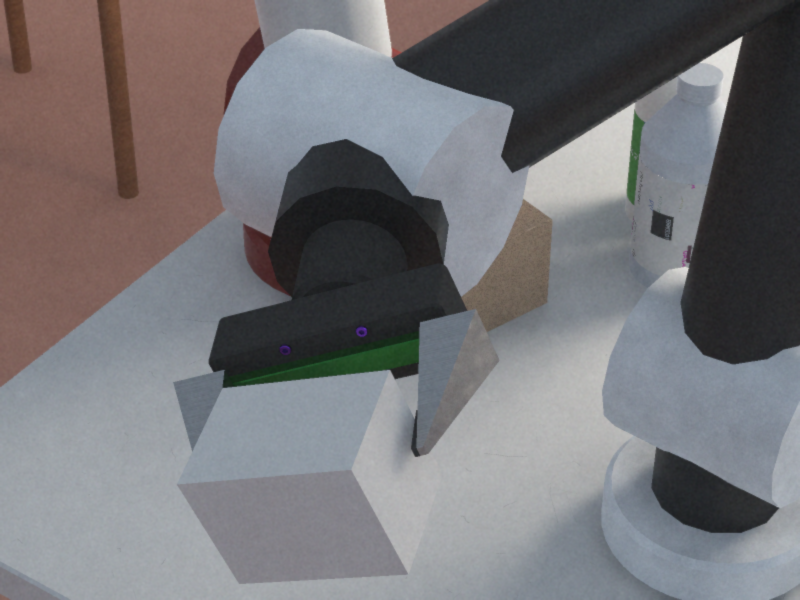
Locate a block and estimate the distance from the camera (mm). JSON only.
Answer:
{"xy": [312, 479], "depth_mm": 673}

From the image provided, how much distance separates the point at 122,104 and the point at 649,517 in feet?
4.951

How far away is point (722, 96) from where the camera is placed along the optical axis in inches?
59.58

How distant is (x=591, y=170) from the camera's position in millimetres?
1429

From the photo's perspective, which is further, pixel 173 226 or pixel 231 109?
pixel 173 226

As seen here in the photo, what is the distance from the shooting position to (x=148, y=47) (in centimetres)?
286.2

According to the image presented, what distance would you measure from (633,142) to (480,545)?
0.365m

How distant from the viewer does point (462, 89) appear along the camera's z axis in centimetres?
84.4

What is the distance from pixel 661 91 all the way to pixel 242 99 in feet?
1.698

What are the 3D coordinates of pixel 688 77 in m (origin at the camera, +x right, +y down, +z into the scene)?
(0.190, -0.147, 1.232)

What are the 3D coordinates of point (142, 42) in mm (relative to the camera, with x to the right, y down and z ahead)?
(-396, -396, 2874)

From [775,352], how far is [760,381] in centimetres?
1.9

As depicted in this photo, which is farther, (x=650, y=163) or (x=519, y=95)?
(x=650, y=163)

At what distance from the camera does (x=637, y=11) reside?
0.857 m

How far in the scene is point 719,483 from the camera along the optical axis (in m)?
1.052

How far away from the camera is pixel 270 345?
765 mm

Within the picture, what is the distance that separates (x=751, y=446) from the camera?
1.002 metres

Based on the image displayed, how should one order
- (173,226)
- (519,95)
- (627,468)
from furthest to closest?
(173,226) > (627,468) > (519,95)
